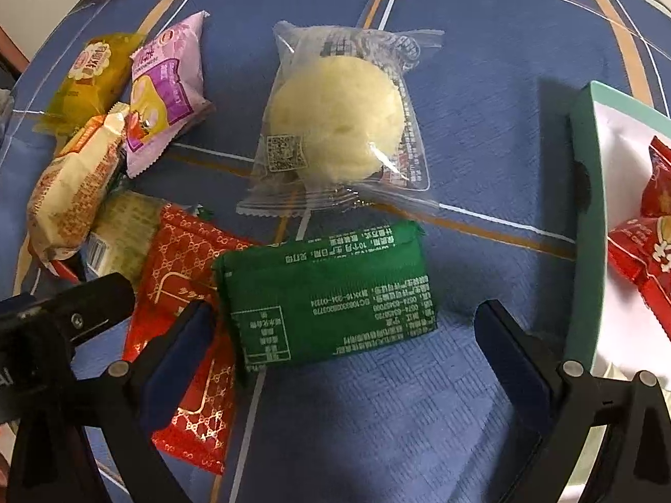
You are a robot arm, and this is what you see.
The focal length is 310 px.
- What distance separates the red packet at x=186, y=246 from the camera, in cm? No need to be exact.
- ~12 cm.
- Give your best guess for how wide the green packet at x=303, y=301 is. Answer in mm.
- ~39 mm.
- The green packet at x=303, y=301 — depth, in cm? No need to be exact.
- ~10 cm.
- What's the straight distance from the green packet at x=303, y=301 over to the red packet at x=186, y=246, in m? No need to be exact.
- ~0.06 m.
